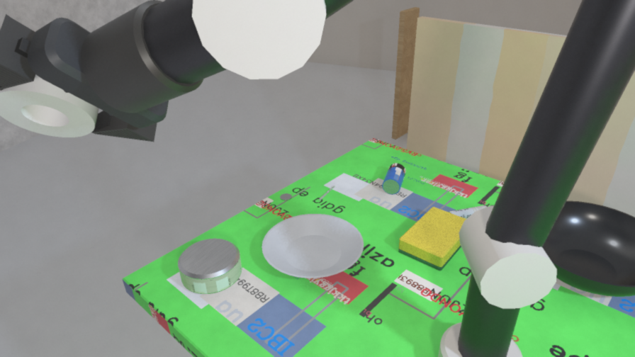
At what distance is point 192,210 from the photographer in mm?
2115

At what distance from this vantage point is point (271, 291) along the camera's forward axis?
0.618 metres

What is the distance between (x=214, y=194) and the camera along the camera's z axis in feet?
7.308

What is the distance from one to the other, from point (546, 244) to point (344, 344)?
351 mm

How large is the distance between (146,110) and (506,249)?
308 millimetres

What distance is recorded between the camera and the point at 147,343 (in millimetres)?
1460

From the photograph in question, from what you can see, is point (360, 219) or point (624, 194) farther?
point (624, 194)

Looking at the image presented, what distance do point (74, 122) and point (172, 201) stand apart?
6.243 feet

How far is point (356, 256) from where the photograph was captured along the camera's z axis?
0.646m

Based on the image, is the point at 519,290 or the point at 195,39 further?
the point at 519,290

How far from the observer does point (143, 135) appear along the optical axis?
1.177ft

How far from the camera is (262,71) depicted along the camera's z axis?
0.234 meters

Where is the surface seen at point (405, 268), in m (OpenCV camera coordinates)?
(0.127, 0.129, 0.652)

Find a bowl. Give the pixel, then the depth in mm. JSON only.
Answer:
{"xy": [594, 248], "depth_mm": 671}

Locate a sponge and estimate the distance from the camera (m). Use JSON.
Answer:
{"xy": [433, 239], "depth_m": 0.665}

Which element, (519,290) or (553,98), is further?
(519,290)

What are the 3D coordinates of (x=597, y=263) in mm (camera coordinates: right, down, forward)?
(397, 121, 645)

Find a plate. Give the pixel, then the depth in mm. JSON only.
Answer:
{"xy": [312, 246], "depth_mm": 694}

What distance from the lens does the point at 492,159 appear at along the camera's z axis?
1.032 metres

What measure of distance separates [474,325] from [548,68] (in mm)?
629
